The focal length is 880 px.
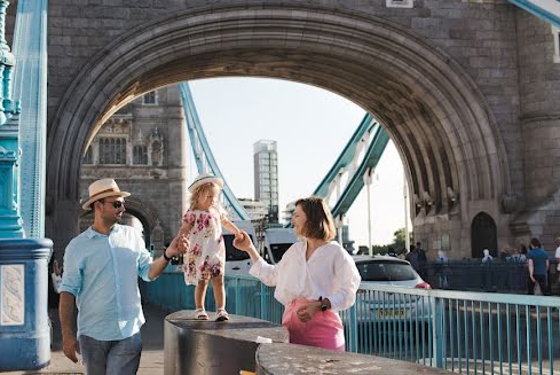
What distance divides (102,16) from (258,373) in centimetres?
1660

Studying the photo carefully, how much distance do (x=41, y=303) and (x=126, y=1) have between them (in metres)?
11.6

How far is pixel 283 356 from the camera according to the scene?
2.68 m

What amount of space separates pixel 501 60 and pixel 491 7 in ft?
3.99

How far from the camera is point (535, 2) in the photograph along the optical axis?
1883 centimetres

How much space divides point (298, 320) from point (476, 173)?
53.9 feet

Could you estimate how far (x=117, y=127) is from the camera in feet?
166

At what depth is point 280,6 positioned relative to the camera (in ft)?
62.1

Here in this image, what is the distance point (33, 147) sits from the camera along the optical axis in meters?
13.1

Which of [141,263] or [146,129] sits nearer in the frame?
[141,263]

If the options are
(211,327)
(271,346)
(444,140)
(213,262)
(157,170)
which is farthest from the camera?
(157,170)

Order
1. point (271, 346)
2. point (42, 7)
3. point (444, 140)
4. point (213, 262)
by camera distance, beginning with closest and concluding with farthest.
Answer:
point (271, 346), point (213, 262), point (42, 7), point (444, 140)

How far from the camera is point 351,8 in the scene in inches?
759

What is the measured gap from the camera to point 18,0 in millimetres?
17150

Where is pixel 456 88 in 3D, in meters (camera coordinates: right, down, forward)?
(3.87, -2.17, 19.55)

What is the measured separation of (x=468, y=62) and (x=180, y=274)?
8491mm

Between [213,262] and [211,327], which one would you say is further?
[213,262]

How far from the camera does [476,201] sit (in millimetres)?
19591

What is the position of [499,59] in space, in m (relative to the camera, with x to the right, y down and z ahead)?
(4.90, -2.87, 19.85)

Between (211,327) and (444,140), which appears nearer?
(211,327)

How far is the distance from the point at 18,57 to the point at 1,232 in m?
8.13

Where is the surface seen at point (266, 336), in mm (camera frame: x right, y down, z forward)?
(-57, 599, 3558)

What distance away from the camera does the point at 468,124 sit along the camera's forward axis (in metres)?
19.6
